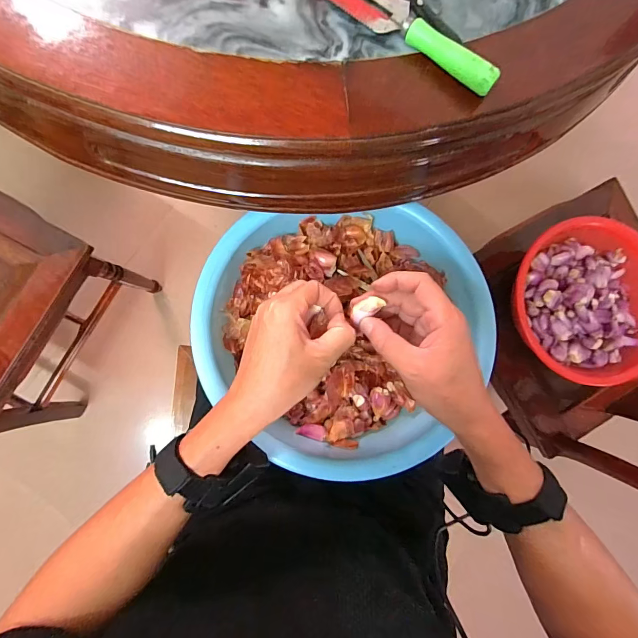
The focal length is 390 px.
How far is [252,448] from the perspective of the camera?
1.204 ft

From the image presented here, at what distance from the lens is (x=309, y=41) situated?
0.356m

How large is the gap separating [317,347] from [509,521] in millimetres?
218

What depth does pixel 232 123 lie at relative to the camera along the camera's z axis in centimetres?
34.1

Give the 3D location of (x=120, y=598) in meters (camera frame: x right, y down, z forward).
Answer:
(-0.152, 0.213, 0.295)

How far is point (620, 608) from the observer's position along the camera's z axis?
296 mm

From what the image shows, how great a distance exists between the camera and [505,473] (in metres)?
0.308

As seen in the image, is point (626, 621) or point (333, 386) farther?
point (333, 386)

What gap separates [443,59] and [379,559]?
49.1cm

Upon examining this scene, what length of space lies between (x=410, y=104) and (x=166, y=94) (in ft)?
0.722

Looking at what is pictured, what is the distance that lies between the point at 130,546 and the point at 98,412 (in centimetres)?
89.1

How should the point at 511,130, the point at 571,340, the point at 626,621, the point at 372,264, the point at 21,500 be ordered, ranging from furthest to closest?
the point at 21,500
the point at 571,340
the point at 372,264
the point at 511,130
the point at 626,621

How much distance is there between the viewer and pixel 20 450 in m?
1.033

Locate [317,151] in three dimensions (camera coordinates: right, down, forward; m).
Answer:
(-0.001, -0.155, 0.357)

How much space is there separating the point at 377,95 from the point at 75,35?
0.273 meters

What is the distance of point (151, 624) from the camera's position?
296mm

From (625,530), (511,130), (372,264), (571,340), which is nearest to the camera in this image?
(511,130)

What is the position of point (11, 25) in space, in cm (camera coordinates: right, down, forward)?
(-26.9, -25.7, 33.8)

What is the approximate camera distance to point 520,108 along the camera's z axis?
37.2 cm

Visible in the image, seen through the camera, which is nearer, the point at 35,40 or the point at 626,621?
the point at 626,621

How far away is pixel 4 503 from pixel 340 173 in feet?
4.234

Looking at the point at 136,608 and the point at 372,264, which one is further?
the point at 372,264

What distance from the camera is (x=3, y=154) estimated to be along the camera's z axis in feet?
3.314
